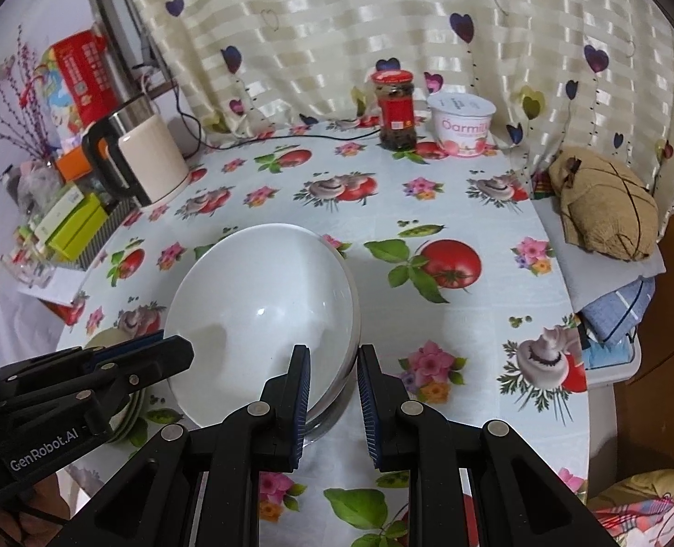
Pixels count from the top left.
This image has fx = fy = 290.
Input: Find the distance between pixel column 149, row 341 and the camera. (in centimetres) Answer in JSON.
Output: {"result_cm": 13.3}
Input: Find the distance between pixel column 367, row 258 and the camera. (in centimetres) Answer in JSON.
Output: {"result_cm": 30.9}
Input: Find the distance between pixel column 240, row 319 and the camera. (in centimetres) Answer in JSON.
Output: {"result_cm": 17.0}
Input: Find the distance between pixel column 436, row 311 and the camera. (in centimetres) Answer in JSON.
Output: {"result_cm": 25.3}
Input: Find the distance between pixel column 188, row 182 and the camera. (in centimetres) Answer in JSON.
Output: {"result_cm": 53.5}
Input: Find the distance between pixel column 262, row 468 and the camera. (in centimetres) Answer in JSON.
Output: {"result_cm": 6.5}
